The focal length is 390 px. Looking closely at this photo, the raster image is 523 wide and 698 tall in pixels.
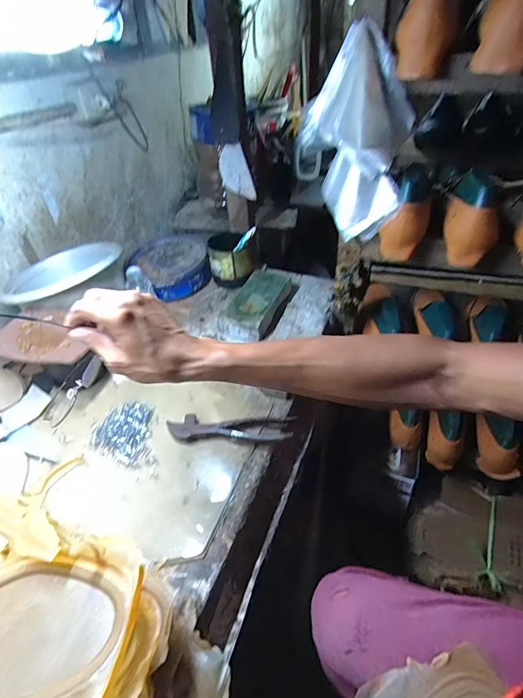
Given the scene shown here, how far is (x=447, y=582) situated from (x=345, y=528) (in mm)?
282

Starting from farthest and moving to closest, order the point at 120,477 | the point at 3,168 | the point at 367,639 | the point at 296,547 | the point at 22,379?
the point at 296,547
the point at 3,168
the point at 22,379
the point at 120,477
the point at 367,639

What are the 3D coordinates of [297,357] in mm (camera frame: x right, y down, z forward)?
(36, 9, 392)

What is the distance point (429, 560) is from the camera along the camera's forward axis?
0.854 m

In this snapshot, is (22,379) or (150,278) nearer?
(22,379)

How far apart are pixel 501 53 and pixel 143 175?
92.3 cm

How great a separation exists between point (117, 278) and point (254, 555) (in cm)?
56.3

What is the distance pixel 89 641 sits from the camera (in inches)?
10.94

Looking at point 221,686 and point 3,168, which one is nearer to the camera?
point 221,686

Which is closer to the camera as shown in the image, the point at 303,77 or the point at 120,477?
the point at 120,477

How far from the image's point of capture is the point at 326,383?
0.394 m

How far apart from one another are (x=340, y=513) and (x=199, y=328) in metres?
0.663

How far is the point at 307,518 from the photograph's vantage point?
1078 mm

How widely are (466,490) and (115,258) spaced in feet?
3.118

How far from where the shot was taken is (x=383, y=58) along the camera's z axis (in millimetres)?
523

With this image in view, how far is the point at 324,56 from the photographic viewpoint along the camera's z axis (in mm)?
1203

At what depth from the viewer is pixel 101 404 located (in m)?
0.648

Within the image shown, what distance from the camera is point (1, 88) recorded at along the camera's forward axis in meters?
0.727

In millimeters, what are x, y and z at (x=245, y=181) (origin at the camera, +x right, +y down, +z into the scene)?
(-34, -349, 814)

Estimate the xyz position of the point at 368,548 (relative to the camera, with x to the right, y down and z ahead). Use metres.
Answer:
(0.288, 0.538, 1.047)

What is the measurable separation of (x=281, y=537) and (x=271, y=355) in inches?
33.62

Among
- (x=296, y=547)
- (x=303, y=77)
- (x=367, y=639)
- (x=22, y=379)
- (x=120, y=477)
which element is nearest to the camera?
(x=367, y=639)

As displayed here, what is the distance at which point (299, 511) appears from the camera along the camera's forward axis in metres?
1.077
